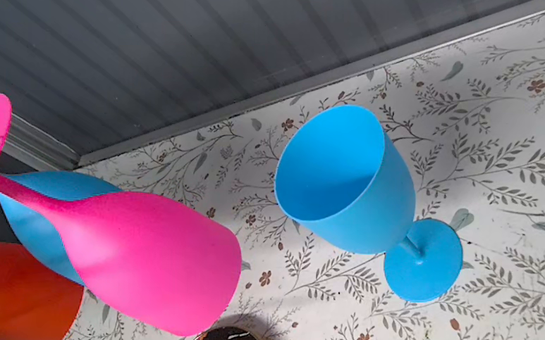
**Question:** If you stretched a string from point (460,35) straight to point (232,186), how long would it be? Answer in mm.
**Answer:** approx 325 mm

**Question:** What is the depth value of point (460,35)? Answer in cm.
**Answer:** 50.9 cm from the camera.

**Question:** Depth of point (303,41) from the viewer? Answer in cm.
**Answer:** 62.1 cm, roughly.

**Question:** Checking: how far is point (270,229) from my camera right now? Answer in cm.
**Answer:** It's roughly 55.0 cm from the lens.

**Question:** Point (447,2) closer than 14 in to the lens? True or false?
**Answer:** false

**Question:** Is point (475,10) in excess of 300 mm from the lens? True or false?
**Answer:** true

